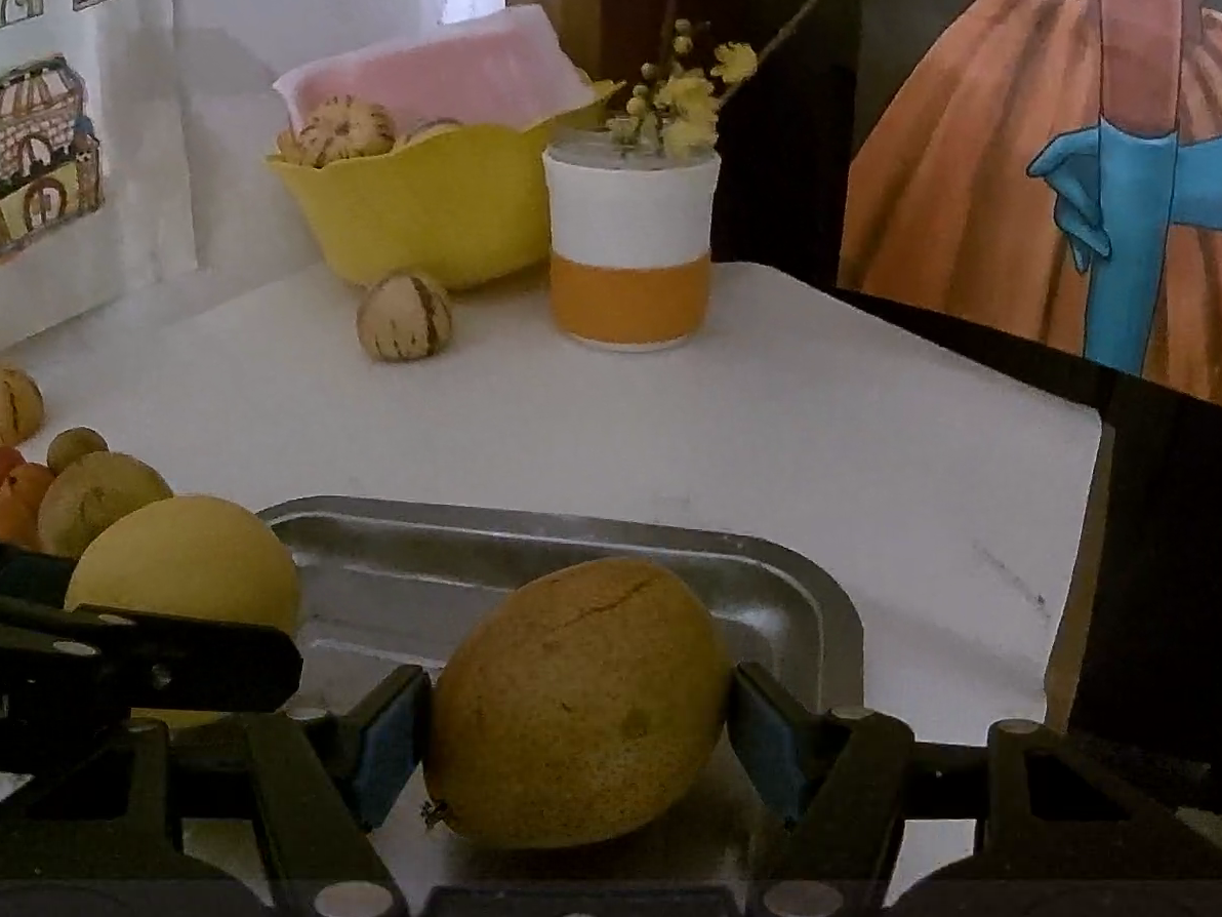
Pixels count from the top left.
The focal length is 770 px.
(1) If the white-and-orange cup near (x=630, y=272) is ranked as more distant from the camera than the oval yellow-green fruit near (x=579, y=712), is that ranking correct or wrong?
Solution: Correct
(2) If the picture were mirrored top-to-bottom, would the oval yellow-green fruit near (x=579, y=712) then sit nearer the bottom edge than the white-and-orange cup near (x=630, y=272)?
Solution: No
